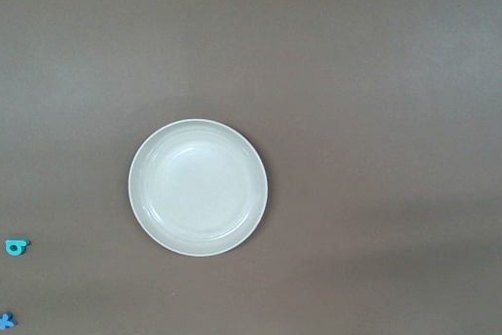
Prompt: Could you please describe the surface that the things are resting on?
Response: A plain greyish-brown surface

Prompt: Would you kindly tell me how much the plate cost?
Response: I'm sorry, but I can't tell the plate's price from a photo.

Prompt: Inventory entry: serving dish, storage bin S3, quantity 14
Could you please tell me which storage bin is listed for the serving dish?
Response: Bin S3

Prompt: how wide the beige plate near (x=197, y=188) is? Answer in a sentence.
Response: To fit around the beige plate near (x=197, y=188), the fingers should spread 20 cm.

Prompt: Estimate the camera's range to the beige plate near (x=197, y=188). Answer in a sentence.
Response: In this image, the depth of the beige plate near (x=197, y=188) is roughly 55 cm.

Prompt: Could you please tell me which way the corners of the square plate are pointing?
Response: The plate is actually round, so it has no corners.

